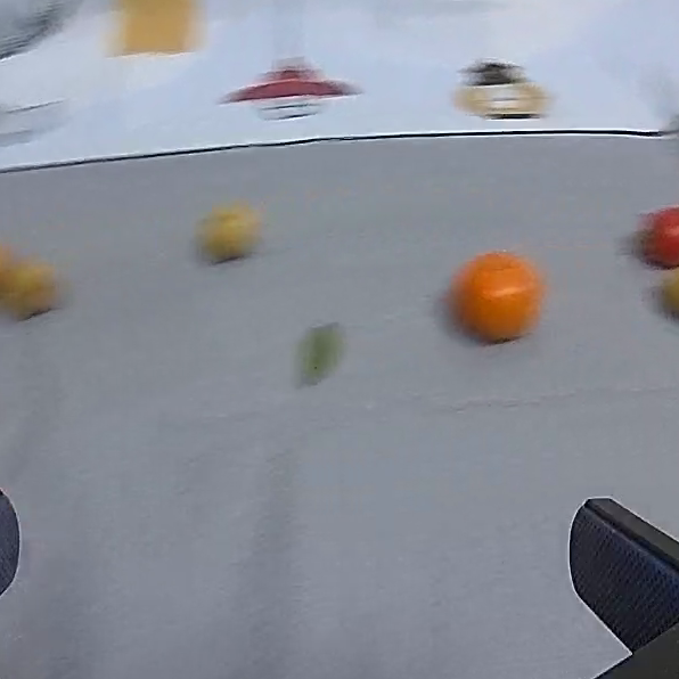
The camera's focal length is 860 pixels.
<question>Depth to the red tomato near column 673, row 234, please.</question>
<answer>39.6 centimeters</answer>
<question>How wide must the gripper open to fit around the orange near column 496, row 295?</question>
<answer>4.1 centimeters</answer>
